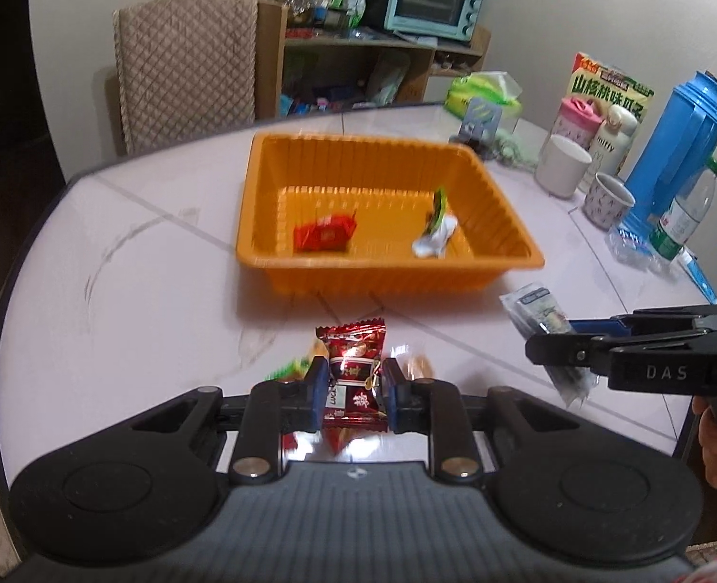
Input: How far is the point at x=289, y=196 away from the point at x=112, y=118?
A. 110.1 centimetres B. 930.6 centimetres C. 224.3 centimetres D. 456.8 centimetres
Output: A.
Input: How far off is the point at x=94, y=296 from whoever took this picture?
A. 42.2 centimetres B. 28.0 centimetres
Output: B.
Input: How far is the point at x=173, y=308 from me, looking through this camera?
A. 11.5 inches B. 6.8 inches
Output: A.
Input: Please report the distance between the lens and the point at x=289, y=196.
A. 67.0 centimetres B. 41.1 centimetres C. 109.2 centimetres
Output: B.
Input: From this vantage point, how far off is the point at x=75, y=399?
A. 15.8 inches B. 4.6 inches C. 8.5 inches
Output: C.
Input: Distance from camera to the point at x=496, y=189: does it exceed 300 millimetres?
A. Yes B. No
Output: A.
